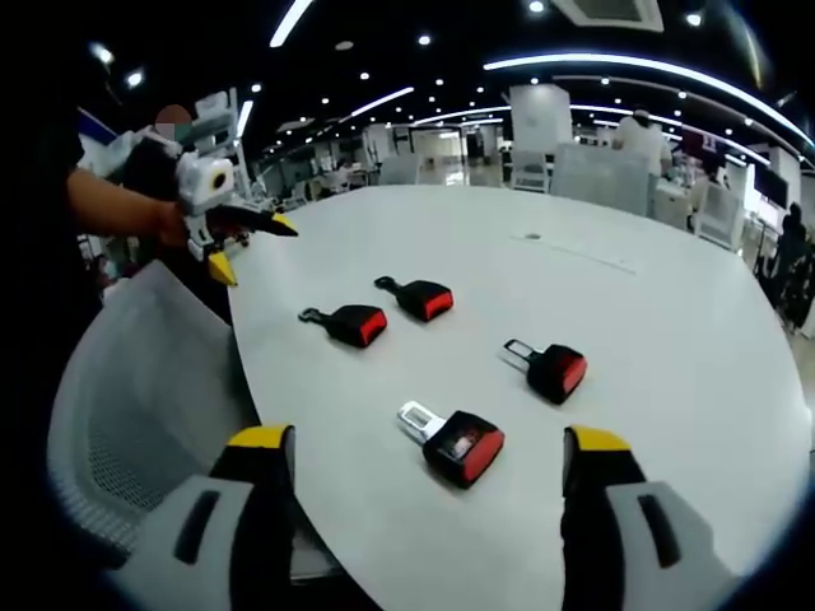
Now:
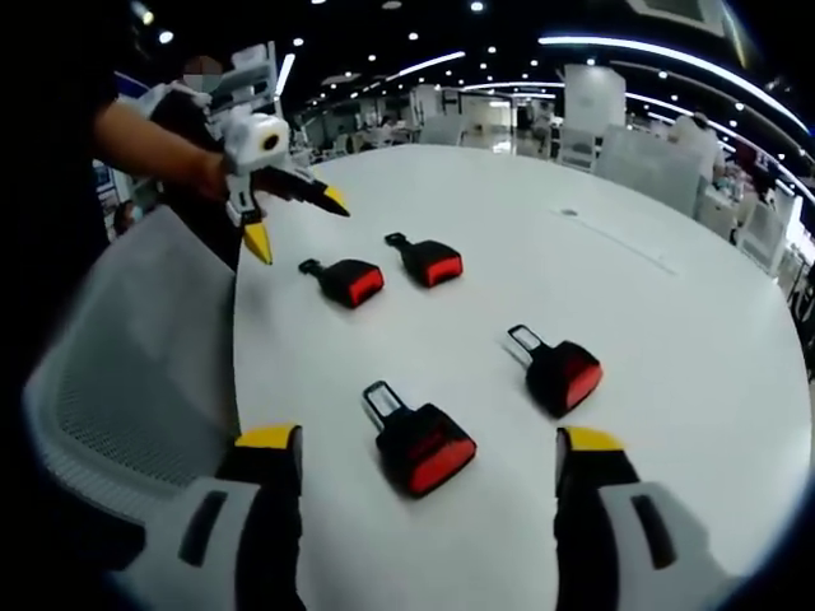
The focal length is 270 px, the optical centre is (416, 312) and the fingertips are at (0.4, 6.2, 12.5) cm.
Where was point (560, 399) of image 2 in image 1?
[558, 387]
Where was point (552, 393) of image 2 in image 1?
[550, 386]
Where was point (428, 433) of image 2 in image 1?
[466, 432]
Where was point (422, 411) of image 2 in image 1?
[454, 418]
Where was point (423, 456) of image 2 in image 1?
[467, 450]
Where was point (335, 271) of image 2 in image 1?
[339, 317]
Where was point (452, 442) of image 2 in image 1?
[487, 434]
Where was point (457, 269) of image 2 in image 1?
[449, 302]
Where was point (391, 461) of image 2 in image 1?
[437, 463]
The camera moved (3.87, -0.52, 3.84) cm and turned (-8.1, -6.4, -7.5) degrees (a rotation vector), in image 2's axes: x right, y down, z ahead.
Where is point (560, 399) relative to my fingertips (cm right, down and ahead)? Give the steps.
In image 1: (558, 387)
Lens distortion: too large to triangulate
Depth by eye ~ 15.9 cm
Right of the camera ~ 9.9 cm
Down from the camera ~ 6.0 cm
From the fingertips = (right, down, depth) - fingertips = (9.9, 6.0, 15.9) - (0.4, 6.2, 12.5) = (9.5, -0.2, 3.4) cm
If I closed now, would that point be between the fingertips? no
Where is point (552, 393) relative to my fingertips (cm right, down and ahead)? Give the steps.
In image 1: (550, 386)
Lens distortion: too large to triangulate
Depth by eye ~ 16.6 cm
Right of the camera ~ 9.5 cm
Down from the camera ~ 5.7 cm
From the fingertips = (right, down, depth) - fingertips = (9.5, 5.7, 16.6) - (0.4, 6.2, 12.5) = (9.1, -0.5, 4.1) cm
If I closed now, would that point be between the fingertips? no
